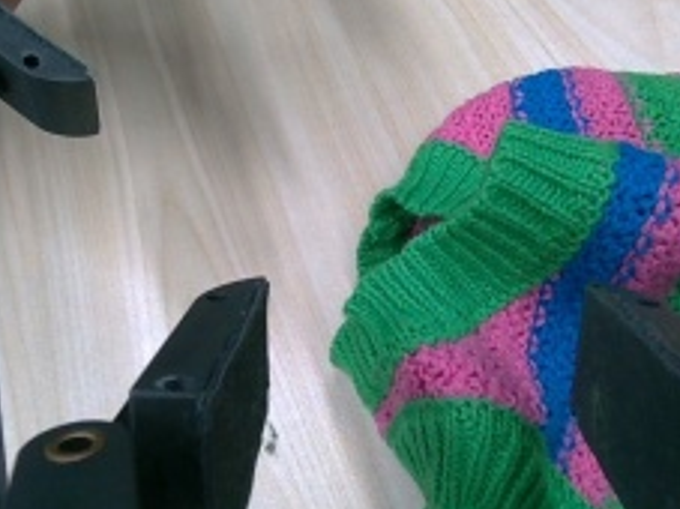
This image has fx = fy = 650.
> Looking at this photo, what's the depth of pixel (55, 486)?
6.0 cm
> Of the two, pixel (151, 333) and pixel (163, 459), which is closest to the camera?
pixel (163, 459)
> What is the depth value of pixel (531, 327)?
14.2 cm
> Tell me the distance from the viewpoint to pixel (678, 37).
21.0 cm
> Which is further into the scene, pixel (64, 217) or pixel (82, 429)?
pixel (64, 217)
